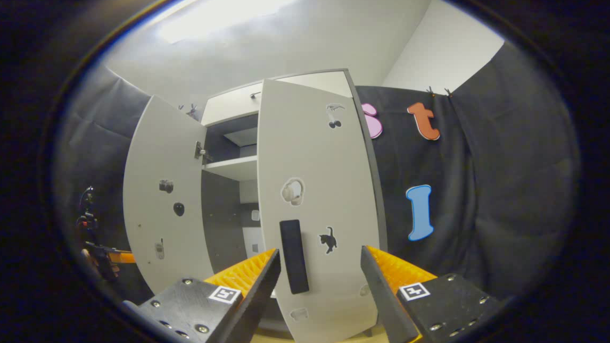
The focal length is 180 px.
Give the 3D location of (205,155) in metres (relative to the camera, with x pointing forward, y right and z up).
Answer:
(0.491, -0.327, 0.062)

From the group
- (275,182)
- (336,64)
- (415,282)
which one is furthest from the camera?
(336,64)

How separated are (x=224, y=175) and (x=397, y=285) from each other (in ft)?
2.115

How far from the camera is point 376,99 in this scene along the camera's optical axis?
880mm

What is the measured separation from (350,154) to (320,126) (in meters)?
0.099

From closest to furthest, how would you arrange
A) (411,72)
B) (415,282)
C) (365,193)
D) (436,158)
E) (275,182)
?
(415,282)
(275,182)
(365,193)
(436,158)
(411,72)

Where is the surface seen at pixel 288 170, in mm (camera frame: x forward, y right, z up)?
(311, -31, 2)

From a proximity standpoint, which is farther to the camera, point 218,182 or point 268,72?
point 268,72

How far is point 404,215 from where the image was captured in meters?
0.720

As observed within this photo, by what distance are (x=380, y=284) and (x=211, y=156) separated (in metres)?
0.599

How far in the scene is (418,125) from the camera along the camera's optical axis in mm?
818

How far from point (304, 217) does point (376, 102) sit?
0.903 meters

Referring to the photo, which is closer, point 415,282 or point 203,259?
point 415,282

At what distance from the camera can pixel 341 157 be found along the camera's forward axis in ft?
1.216

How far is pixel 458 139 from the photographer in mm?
767

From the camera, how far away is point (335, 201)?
0.335 meters

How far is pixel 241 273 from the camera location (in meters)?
0.098

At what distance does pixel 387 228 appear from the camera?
715mm

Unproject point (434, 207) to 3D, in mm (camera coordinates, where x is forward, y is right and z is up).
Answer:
(709, 693, -211)

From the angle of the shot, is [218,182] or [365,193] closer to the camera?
[365,193]

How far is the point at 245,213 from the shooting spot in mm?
705

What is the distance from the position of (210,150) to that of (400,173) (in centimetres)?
84.6

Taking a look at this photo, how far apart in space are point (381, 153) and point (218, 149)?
29.16 inches
